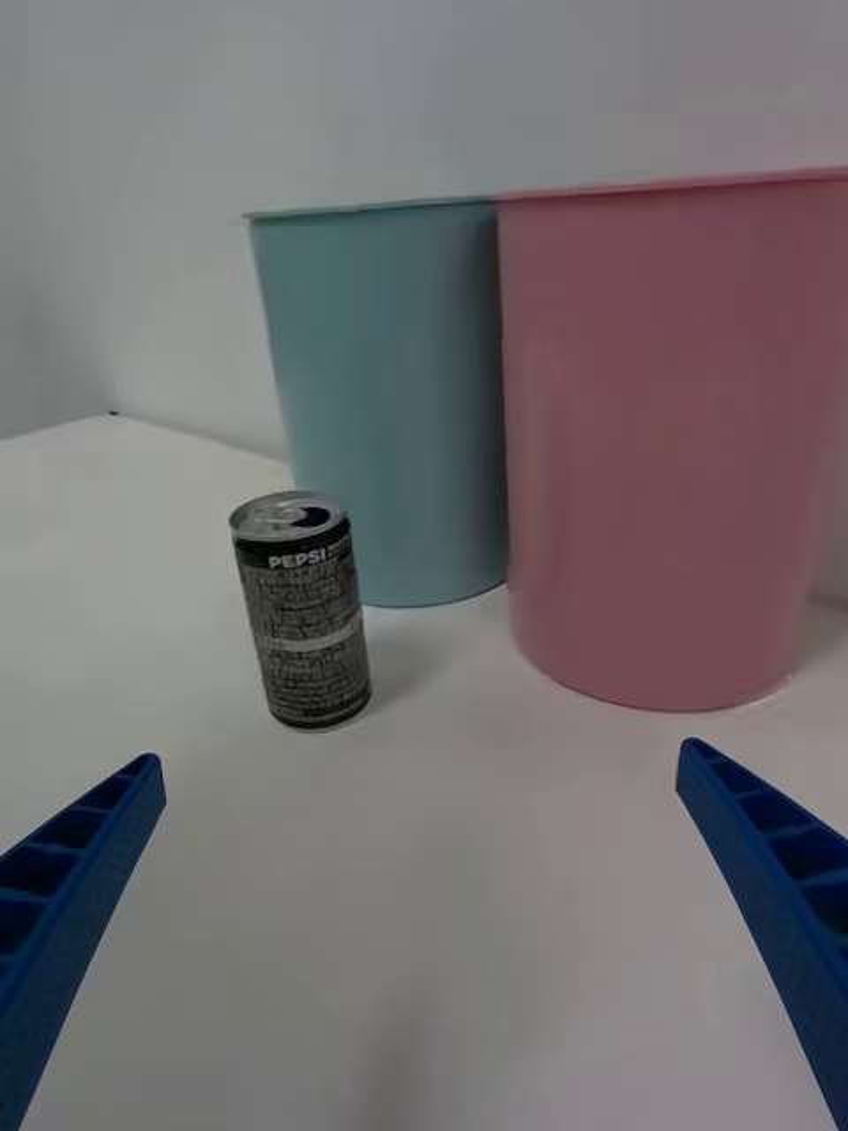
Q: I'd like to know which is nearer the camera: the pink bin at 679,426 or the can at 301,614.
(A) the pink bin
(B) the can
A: A
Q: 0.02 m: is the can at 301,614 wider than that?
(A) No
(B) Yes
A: B
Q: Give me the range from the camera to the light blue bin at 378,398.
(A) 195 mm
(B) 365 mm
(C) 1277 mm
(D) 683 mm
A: B
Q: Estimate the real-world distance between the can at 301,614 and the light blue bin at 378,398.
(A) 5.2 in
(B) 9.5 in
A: A
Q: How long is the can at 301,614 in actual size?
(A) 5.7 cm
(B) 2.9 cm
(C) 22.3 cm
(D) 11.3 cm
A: D
